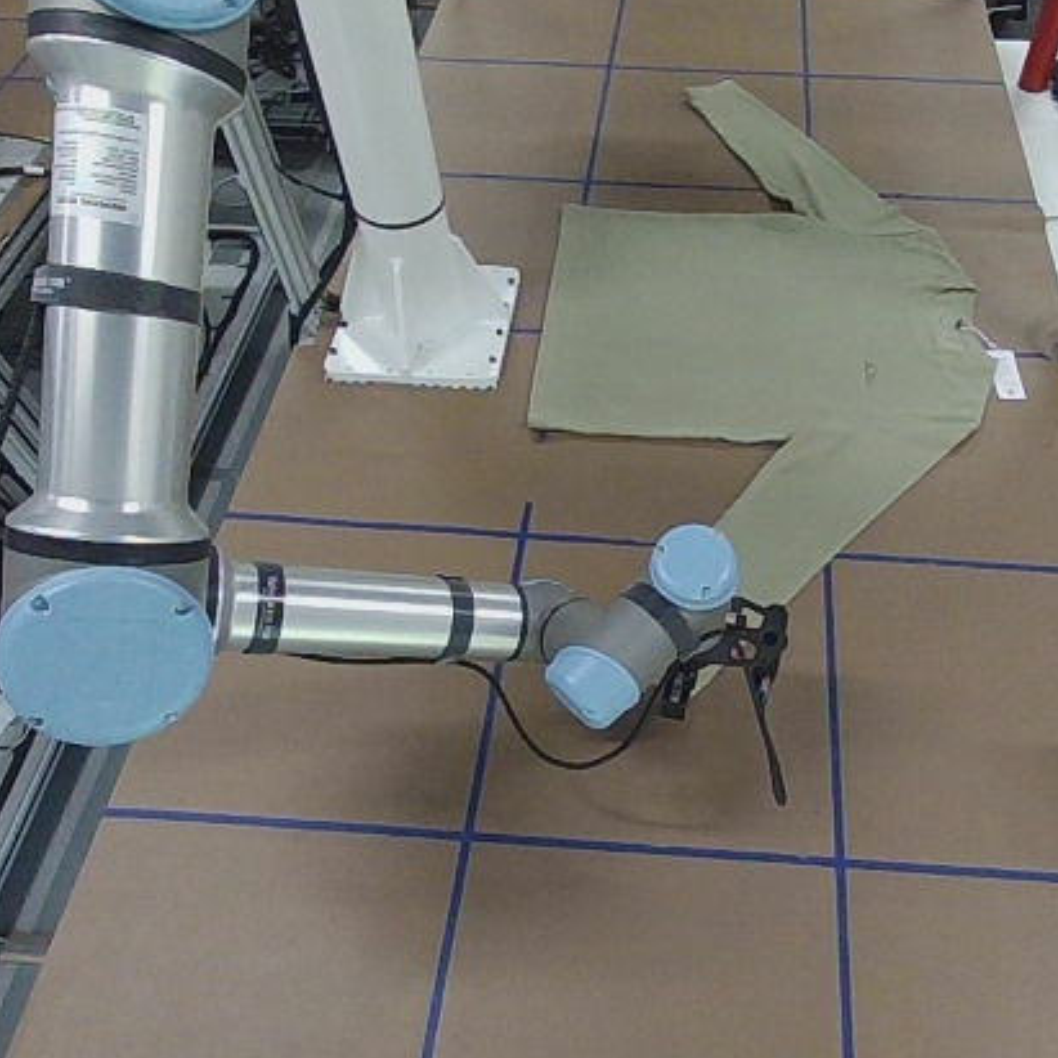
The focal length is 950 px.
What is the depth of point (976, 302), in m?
1.52
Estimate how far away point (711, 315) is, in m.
1.50
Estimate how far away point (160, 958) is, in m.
0.95
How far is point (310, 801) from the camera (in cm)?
104.1
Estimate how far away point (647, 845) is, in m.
1.02
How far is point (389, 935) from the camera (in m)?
0.96
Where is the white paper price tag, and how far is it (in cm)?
(1007, 379), 142.2 cm
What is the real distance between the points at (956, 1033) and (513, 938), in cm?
44.0
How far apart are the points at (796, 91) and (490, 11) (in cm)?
71.5
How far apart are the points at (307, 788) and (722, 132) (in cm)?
140.7
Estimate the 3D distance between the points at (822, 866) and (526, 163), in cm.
135.6
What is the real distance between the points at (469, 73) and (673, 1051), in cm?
183.1
